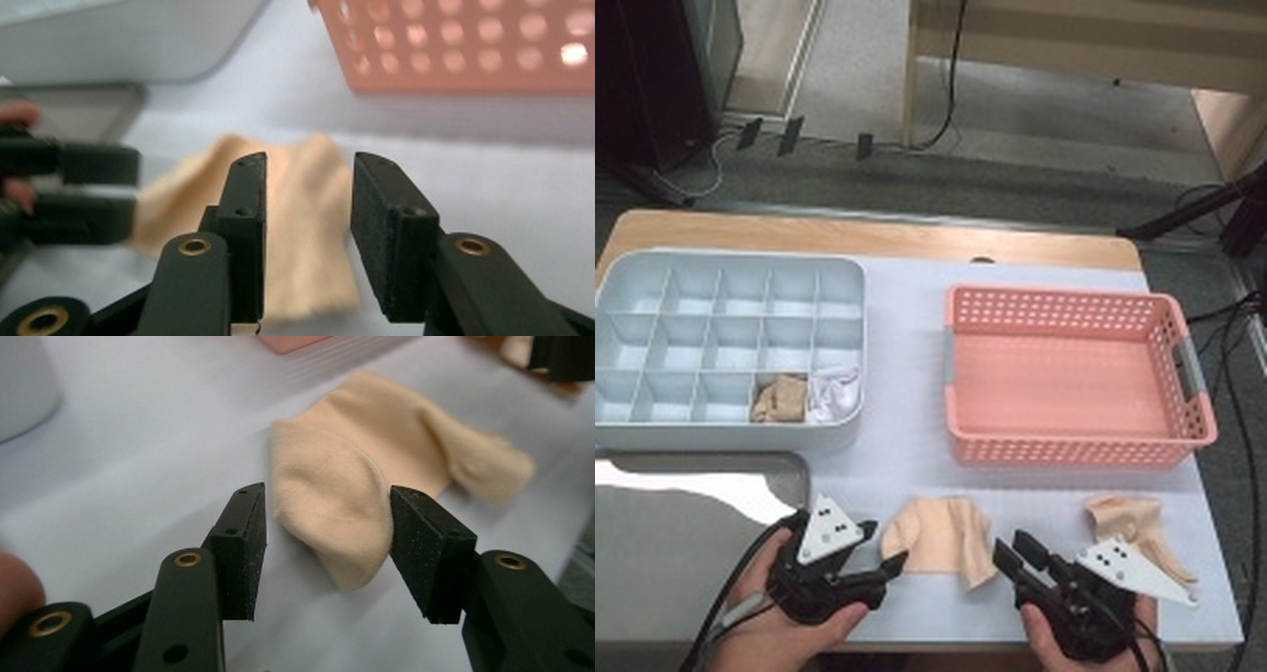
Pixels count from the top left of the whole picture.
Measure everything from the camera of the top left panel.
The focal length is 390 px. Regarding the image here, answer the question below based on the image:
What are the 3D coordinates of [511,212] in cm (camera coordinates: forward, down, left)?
(15.1, 1.7, -8.2)

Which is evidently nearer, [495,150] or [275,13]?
[495,150]

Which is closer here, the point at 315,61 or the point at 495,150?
the point at 495,150

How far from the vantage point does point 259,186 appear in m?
0.087

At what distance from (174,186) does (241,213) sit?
0.130 m

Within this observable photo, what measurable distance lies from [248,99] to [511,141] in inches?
6.13

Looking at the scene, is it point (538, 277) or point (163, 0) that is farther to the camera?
point (163, 0)

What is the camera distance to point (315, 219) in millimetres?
169

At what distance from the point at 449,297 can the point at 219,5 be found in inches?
10.56

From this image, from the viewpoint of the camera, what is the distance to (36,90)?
0.382 meters

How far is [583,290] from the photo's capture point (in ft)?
0.420

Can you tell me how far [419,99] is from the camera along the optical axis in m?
0.206

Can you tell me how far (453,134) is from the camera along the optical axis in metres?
0.184

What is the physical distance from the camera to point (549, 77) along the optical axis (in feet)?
0.562

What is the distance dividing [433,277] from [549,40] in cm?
13.3

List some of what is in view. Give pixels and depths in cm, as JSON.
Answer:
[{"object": "sock", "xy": [186, 192], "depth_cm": 19.7}]

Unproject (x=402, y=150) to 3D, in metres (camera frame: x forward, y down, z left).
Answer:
(0.188, -0.008, -0.050)

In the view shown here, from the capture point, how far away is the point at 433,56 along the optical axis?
0.185 meters
